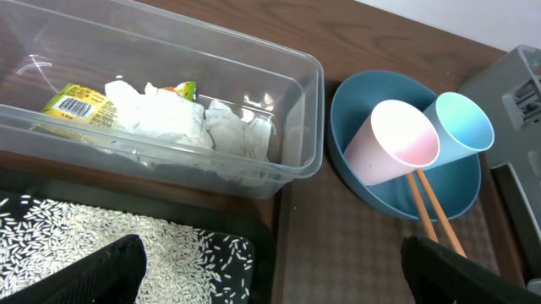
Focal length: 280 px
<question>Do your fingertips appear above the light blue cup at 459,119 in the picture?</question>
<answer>No.</answer>
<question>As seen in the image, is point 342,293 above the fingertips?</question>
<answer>No.</answer>
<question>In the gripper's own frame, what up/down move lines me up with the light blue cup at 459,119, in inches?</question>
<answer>Shift 1.5 inches down.</answer>
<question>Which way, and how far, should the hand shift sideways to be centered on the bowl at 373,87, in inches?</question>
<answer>Best guess: 5.4 inches to the right.</answer>
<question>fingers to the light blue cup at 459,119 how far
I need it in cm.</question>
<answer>Distance is 33.7 centimetres.</answer>
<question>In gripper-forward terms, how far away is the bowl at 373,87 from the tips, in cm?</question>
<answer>30.6 centimetres in the pointing direction.</answer>
